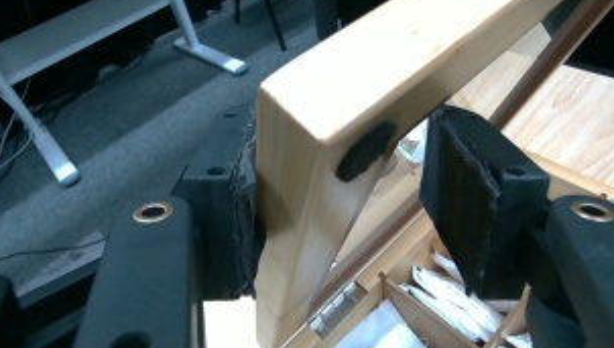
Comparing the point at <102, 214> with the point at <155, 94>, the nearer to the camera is the point at <102, 214>.
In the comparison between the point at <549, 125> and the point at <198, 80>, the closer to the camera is the point at <549, 125>.
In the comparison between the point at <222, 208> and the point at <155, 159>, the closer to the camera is the point at <222, 208>.
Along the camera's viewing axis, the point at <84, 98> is 1.94m out.
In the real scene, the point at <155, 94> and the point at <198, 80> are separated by 0.19m, point to point.
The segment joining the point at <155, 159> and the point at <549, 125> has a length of 1.38m.
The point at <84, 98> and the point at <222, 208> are 2.13m apart.
